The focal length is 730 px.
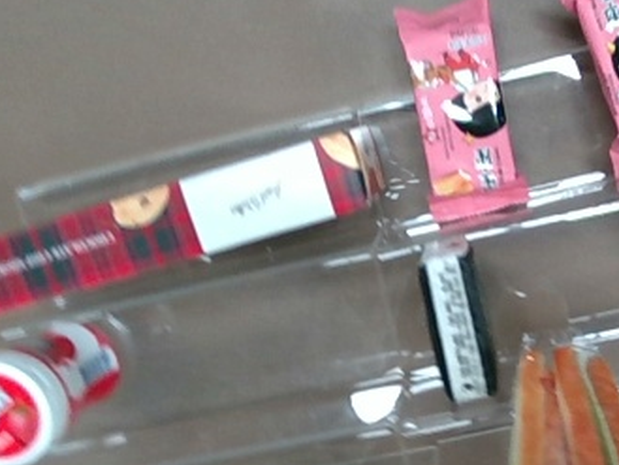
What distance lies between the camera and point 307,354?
492 mm

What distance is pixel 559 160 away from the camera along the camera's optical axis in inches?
18.04

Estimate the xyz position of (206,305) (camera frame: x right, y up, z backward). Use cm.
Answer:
(-6.9, -5.1, -50.3)

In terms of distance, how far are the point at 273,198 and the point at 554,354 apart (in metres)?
0.162

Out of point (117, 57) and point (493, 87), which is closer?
point (493, 87)

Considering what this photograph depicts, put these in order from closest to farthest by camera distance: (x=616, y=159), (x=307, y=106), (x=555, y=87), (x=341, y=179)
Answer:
1. (x=341, y=179)
2. (x=616, y=159)
3. (x=555, y=87)
4. (x=307, y=106)

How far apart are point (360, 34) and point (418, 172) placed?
95 millimetres

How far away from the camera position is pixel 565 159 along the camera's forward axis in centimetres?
45.8

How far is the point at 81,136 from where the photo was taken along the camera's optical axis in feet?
1.709

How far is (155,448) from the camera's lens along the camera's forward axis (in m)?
0.519

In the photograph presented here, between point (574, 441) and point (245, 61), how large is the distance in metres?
0.326

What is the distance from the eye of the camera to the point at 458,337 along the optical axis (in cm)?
34.3

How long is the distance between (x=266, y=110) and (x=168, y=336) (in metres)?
0.167

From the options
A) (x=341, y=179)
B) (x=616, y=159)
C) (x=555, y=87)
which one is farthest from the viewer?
(x=555, y=87)

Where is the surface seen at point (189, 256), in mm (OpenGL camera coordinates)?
(-63, -14, -399)

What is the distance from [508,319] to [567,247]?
0.061 m

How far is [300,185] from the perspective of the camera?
1.251 feet

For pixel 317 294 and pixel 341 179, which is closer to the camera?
pixel 341 179

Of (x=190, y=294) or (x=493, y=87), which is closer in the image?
(x=493, y=87)

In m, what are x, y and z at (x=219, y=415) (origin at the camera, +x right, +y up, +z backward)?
(-0.062, -0.127, -0.507)

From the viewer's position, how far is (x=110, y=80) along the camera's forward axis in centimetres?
51.3

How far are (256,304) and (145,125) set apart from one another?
0.140m

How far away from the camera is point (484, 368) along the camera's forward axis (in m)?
0.343
